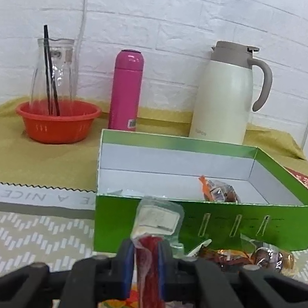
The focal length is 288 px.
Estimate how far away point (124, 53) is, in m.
0.561
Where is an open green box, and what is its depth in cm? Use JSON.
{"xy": [207, 228], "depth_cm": 28.8}
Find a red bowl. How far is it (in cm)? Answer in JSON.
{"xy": [59, 120], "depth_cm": 49.2}
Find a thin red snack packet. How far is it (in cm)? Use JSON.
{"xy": [150, 278], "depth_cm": 12.4}
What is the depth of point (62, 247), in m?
0.279
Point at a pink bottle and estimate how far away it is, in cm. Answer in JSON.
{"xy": [126, 89], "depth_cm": 58.4}
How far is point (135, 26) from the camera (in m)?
0.604
